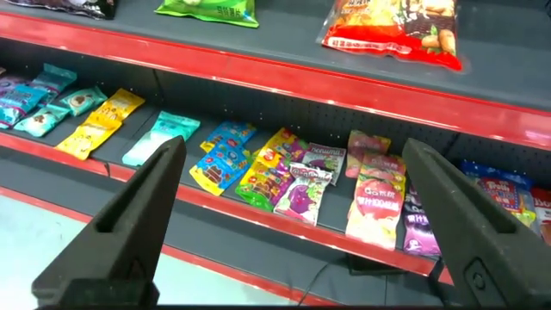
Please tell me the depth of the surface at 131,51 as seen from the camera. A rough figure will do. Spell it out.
Forty-one centimetres
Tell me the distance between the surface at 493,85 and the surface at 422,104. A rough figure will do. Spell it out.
Nine centimetres
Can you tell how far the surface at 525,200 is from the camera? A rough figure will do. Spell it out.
Sixty-seven centimetres
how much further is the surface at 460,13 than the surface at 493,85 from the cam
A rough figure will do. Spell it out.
Fourteen centimetres
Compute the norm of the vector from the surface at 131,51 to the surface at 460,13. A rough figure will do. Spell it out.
Fifty-three centimetres
